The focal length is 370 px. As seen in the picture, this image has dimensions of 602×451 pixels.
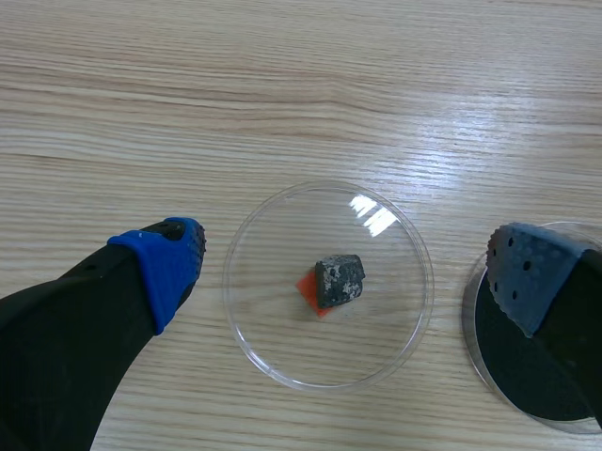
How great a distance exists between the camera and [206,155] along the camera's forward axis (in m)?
0.187

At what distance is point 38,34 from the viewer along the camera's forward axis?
0.645 ft

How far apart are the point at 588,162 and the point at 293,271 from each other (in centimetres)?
16.6

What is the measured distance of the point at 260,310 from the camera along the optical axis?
6.83 inches

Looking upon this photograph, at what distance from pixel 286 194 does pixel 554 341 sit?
0.416 ft

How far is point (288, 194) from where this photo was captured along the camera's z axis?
184 millimetres

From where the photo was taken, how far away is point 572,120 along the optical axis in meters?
0.198

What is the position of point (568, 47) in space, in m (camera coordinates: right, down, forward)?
(0.150, -0.105, 0.208)

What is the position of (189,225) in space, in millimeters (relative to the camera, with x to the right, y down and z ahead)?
(-34, -2, 111)

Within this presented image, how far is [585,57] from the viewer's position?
20.7 centimetres

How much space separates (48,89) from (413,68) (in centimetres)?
19.3

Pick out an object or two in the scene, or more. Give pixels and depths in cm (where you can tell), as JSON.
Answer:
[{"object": "small dark grey mineral chunk", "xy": [338, 280], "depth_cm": 15.7}, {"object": "clear round petri dish", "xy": [269, 330]}, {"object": "wooden bench", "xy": [283, 93], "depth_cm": 19.5}]

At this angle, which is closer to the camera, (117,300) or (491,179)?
(117,300)

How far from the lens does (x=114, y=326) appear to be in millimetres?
80

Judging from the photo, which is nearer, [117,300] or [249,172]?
[117,300]

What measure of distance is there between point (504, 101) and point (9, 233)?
26.2 cm

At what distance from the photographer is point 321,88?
0.196 m

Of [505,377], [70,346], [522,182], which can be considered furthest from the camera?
[522,182]
